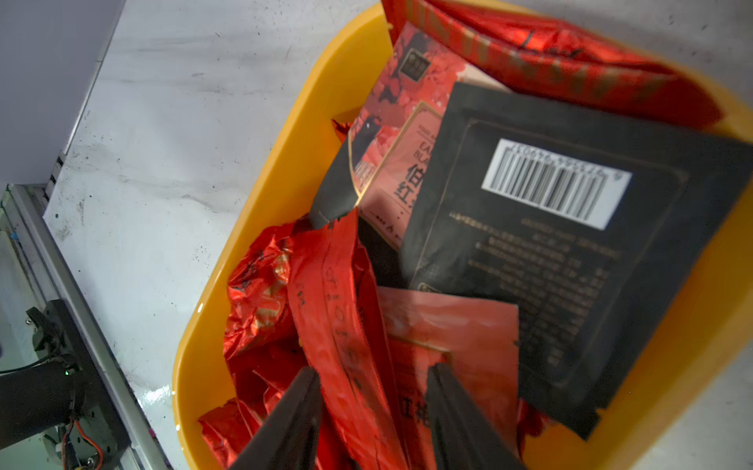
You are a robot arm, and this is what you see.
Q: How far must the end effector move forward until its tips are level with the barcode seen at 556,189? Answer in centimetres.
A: Something like 1.6 cm.
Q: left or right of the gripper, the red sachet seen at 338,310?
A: Going by the photo, left.
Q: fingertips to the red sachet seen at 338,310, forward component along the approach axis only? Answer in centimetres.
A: Looks like 1.2 cm.
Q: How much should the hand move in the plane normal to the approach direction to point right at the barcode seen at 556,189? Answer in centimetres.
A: It's 5.6 cm to the right and 6.2 cm up in the gripper's frame.
